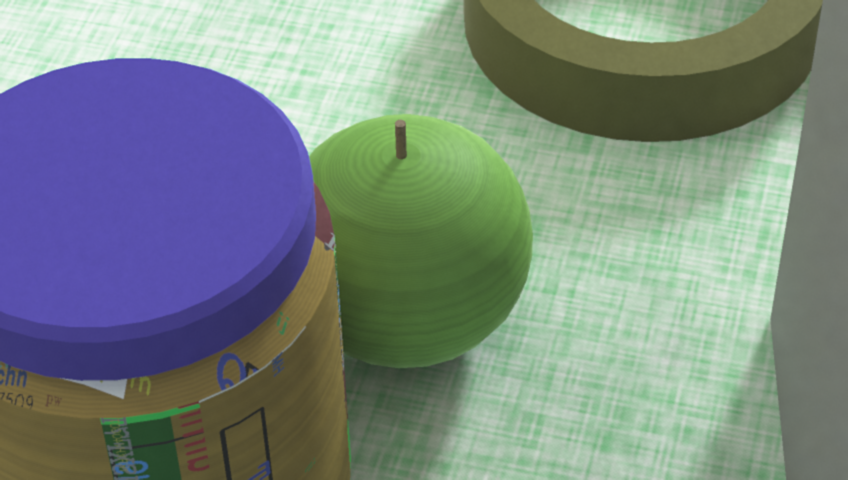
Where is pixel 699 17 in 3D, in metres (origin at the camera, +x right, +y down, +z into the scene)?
(0.080, -0.064, 0.573)

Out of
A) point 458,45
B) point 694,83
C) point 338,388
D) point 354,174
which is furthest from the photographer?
point 458,45

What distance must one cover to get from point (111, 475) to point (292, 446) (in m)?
0.04

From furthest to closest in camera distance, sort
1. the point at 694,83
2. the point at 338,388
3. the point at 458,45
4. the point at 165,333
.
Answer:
the point at 458,45 > the point at 694,83 > the point at 338,388 > the point at 165,333

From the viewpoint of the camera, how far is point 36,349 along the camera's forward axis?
14.43 inches

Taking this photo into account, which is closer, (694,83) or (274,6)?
(694,83)

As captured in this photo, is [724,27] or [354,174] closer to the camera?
[354,174]

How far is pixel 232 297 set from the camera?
0.37m

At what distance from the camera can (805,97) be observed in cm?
54.9

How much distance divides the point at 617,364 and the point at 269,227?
13.4 cm

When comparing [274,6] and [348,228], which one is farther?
[274,6]

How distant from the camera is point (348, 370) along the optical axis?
484 millimetres

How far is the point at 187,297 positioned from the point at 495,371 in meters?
0.13

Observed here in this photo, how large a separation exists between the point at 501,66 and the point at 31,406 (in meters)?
0.21

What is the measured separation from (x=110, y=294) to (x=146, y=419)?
2.5 cm

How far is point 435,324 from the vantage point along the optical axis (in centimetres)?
45.2

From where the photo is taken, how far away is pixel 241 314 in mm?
373

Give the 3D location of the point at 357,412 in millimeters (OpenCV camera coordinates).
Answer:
(-16, 41, 475)

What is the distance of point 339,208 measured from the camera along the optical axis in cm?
45.0

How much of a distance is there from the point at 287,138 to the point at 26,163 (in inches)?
2.04

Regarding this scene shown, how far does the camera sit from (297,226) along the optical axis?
381 mm

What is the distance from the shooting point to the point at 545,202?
523mm

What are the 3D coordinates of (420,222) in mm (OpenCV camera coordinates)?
(-1, -4, 446)
